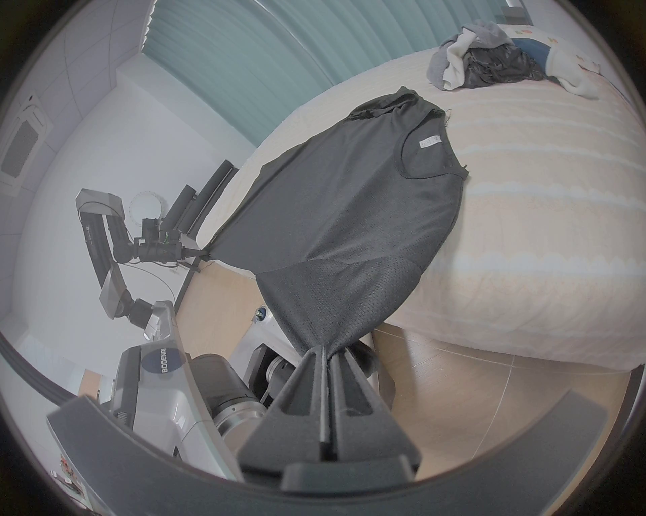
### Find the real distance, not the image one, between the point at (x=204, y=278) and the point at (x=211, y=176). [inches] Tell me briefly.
It's about 56.3 in.

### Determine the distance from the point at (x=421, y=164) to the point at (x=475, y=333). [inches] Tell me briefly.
That's roughly 8.1 in.

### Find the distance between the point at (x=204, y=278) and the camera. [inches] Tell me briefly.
Looks like 75.0 in.

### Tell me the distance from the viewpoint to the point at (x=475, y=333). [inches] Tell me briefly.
5.6 in, roughly.

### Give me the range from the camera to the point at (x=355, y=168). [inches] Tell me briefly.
10.0 in.

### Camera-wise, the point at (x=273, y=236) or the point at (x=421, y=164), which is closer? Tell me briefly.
The point at (x=421, y=164), it seems.

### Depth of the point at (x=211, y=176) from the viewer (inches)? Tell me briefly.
It's 82.3 in away.

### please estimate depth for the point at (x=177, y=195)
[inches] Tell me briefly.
Somewhere near 73.5 in.

